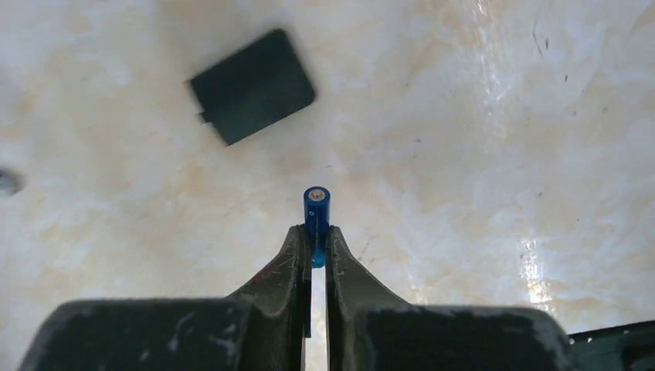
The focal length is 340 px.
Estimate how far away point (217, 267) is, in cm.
22.0
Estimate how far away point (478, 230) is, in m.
0.188
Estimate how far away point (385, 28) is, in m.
0.152
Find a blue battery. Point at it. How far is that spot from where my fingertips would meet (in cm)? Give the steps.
Where the fingertips would meet: at (318, 234), depth ~ 14.9 cm
Blue battery: at (317, 195), depth ~ 12.7 cm
Ahead = object depth - fingertip depth = 12.7 - 14.9 = -2.2 cm
Right of the fingertips ~ 0.0 cm
Down from the fingertips ~ -1.8 cm
Distance = sqrt(ahead**2 + right**2 + down**2) = sqrt((-2.2)**2 + 0.0**2 + (-1.8)**2) = 2.8 cm
